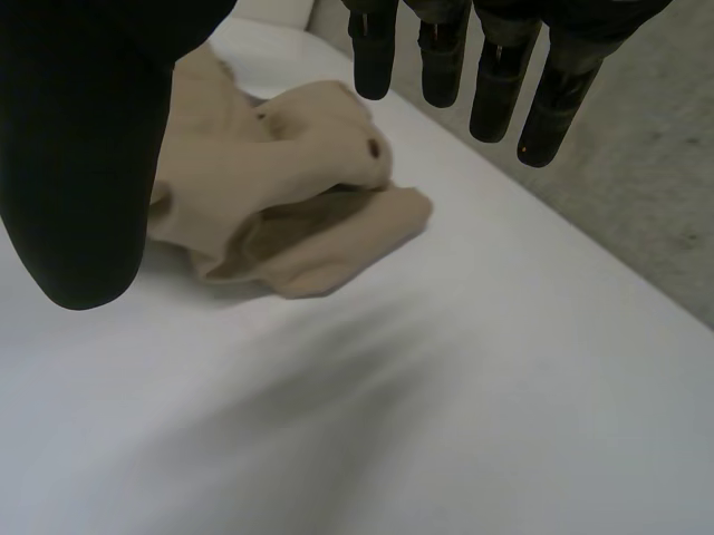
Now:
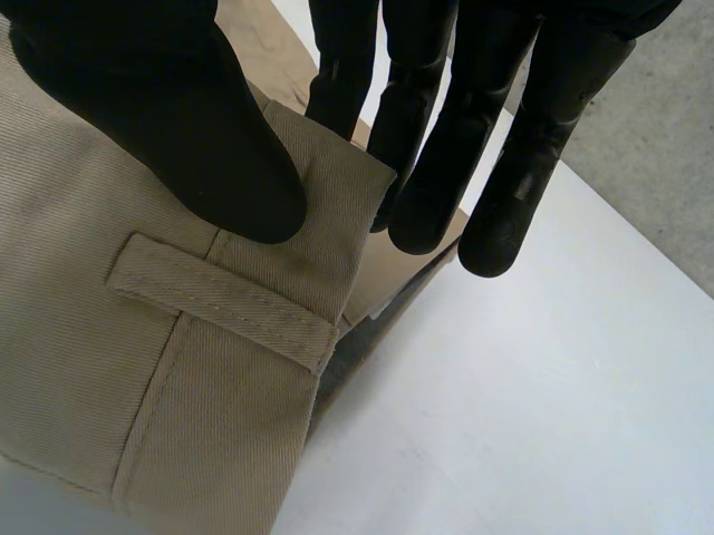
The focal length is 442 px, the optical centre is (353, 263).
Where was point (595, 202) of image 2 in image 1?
[711, 343]
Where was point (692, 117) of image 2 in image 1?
out of view
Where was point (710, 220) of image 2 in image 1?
out of view
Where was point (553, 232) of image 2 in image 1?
[672, 395]
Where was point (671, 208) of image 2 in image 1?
out of view
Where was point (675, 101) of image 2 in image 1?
out of view
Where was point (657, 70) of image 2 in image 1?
out of view
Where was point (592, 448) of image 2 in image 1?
out of view
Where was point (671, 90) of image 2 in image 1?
out of view
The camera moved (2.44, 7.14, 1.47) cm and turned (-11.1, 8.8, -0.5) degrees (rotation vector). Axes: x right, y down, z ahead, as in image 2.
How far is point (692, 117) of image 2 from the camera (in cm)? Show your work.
Match in image 1: out of view, so can't triangulate
Estimated depth: about 52.4 cm
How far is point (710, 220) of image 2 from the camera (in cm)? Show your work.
Match in image 1: out of view, so can't triangulate
Estimated depth: about 54.8 cm
